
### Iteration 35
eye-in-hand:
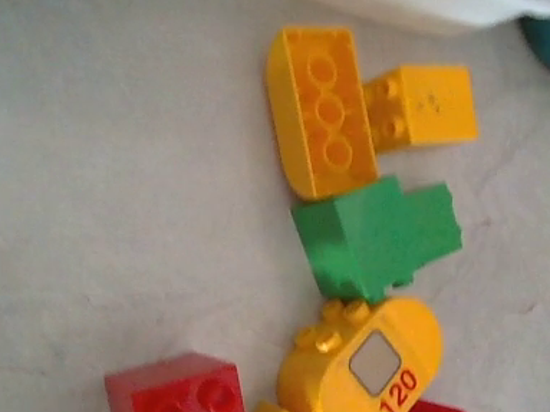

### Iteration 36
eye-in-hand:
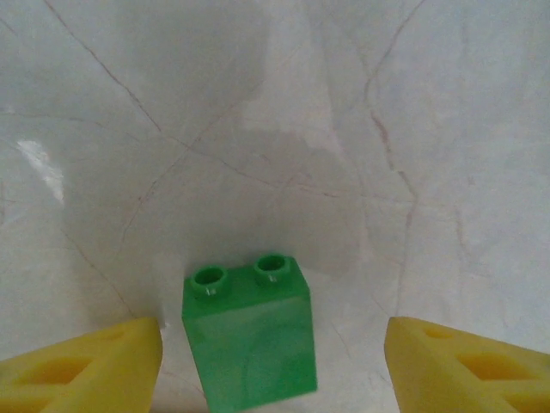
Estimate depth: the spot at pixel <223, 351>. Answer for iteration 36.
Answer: roughly 3 in

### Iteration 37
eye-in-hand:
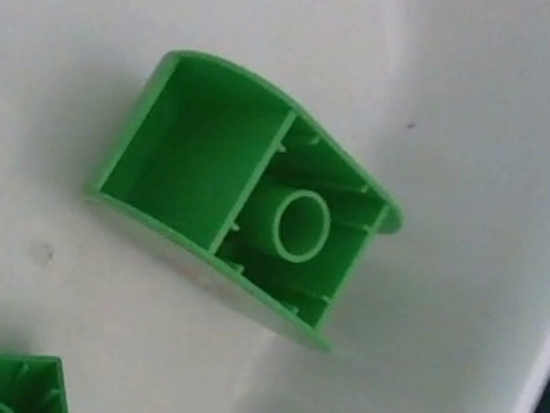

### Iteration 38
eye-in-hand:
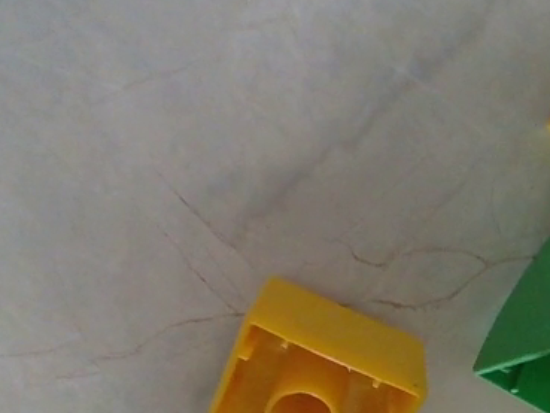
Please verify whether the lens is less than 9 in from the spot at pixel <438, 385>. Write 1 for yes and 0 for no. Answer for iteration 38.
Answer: 1

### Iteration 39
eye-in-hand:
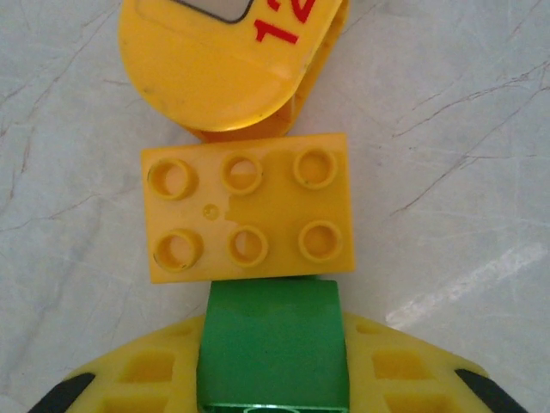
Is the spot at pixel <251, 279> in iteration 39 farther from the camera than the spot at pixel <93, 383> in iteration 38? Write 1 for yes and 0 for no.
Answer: 0

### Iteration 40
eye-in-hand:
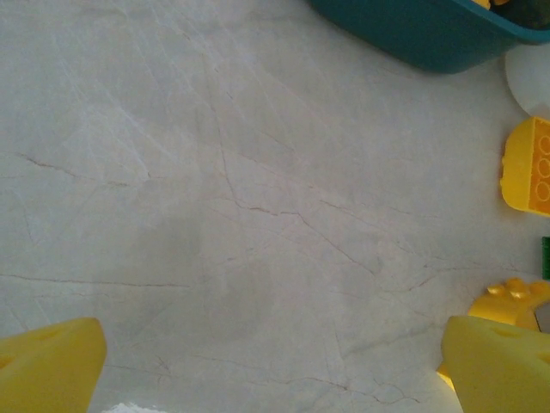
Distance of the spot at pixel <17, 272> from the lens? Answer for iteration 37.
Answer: roughly 6 in
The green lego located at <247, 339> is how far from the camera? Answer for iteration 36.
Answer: roughly 3 in
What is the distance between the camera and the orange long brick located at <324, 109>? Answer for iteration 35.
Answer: roughly 9 in
